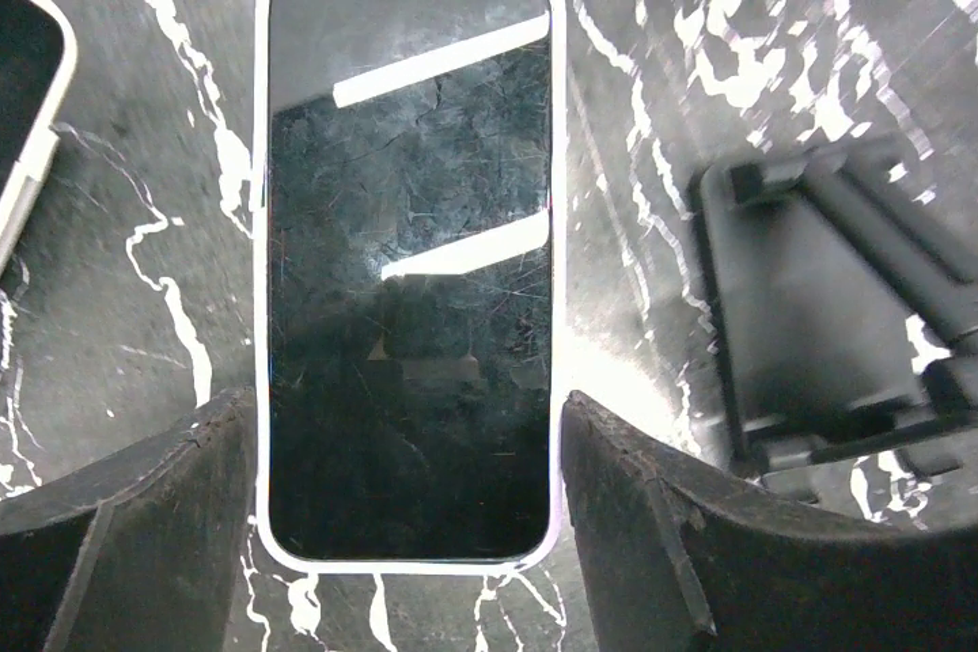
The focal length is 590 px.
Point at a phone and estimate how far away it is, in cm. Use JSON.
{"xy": [408, 424], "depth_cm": 14.1}
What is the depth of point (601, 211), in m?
0.216
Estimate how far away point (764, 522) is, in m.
0.067
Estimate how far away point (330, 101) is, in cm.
13.4
